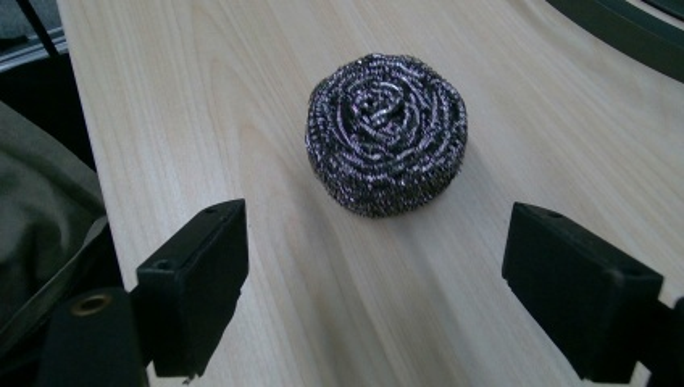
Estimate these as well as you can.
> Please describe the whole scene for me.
A light tabletop with a wood-grain pattern fills most of the view, with a coiled metal scourer resting on it. Black gripper fingers reach in from the lower left and lower right. Dark greenish-grey fabric is visible beyond the table's left edge, and part of a dark curved object shows in the top right corner.
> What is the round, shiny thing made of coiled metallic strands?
It's a steel-wool scourer, the kind used for scrubbing pots and pans.
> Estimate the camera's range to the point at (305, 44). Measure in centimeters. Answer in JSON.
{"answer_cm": 17.7}
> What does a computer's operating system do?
It manages the computer's hardware and lets other programs run on it.
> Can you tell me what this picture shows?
A round metal scourer sits on a pale wooden-looking tabletop between two black gripper fingers.
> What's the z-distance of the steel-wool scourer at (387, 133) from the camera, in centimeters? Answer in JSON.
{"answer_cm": 11.4}
